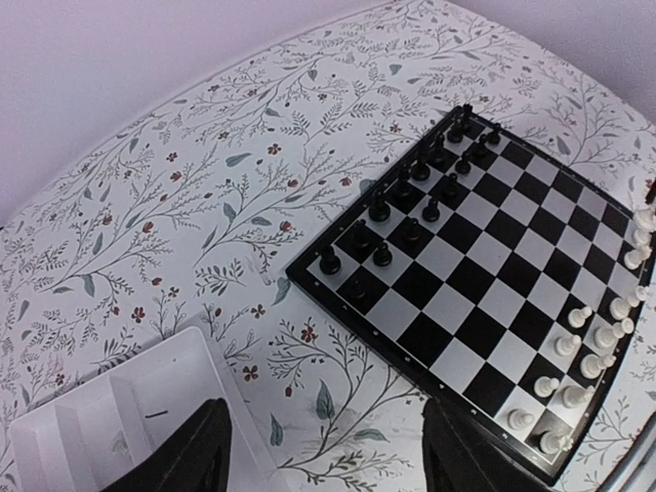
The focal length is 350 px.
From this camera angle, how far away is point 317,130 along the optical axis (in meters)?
0.400

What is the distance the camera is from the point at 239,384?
266 mm

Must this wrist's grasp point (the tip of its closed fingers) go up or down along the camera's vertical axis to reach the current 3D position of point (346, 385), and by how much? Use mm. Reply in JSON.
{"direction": "down", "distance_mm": 61}

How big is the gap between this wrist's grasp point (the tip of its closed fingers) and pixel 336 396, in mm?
173

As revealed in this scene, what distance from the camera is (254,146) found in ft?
1.320

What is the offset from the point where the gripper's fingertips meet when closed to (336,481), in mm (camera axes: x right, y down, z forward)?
(8, 127, 125)

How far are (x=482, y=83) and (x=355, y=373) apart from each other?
404mm

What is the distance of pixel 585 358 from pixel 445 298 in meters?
0.130

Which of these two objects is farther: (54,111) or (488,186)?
(54,111)

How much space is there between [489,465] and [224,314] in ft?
0.893

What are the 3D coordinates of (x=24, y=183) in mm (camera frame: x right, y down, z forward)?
(-503, -95, 430)

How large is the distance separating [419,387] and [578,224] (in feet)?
0.706

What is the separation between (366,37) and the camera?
1.663ft

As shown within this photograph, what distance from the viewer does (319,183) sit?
0.358 m

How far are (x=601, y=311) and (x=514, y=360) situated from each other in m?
0.098

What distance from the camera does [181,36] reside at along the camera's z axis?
45.0 cm

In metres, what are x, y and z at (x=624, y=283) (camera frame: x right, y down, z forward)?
(0.275, 0.039, 0.238)

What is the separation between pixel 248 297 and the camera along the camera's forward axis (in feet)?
0.998

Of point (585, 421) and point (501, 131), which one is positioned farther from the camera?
point (501, 131)

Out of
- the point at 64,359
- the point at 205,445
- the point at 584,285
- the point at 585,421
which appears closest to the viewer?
the point at 205,445

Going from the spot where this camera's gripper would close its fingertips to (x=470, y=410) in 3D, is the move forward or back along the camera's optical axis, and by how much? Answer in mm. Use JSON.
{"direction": "forward", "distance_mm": 124}

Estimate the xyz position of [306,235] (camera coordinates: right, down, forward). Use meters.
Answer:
(-0.017, -0.005, 0.329)

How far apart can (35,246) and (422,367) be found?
516mm

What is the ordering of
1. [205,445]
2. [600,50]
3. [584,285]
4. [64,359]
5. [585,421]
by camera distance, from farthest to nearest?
[600,50], [64,359], [584,285], [585,421], [205,445]

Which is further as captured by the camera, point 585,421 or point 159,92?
point 159,92

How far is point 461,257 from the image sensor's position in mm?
278

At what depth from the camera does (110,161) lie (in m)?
0.440
